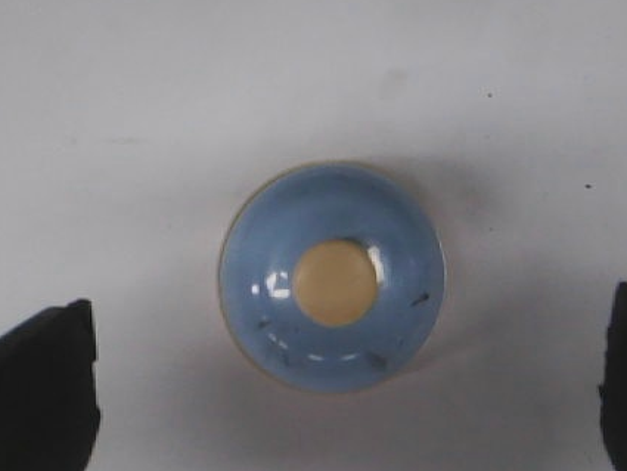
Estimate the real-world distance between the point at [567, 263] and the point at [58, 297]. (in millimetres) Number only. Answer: 150
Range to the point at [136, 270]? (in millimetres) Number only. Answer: 216
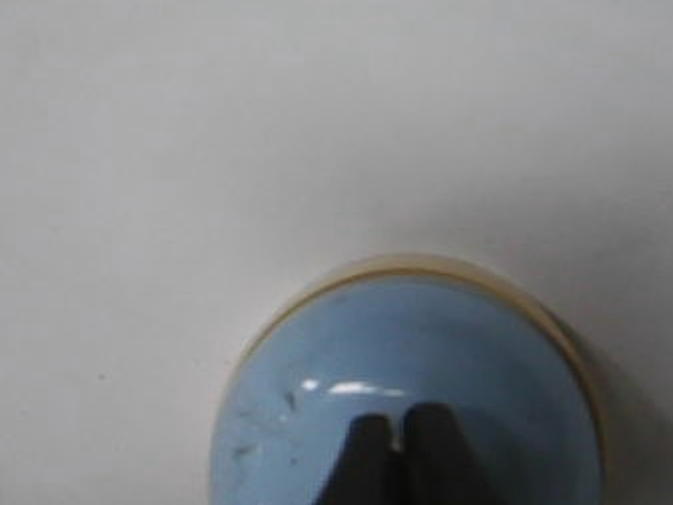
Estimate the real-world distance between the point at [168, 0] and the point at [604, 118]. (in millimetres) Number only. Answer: 78
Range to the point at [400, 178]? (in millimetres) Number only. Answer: 169
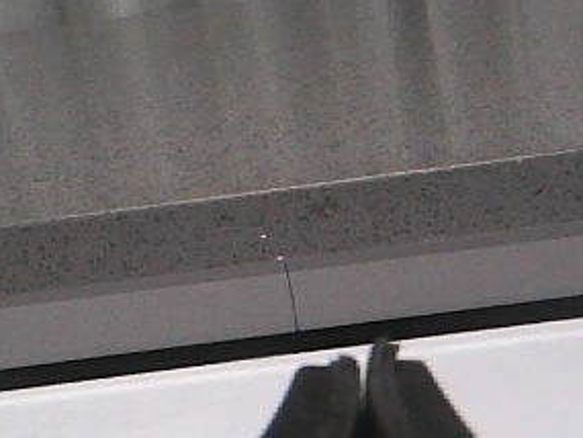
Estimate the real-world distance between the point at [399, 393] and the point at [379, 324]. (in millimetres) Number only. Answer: 447
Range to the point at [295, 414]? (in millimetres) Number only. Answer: 108
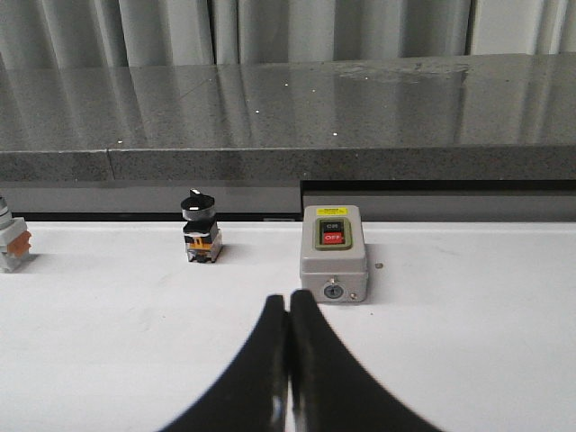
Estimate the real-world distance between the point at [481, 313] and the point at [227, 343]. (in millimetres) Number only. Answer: 215
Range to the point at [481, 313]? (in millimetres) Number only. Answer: 377
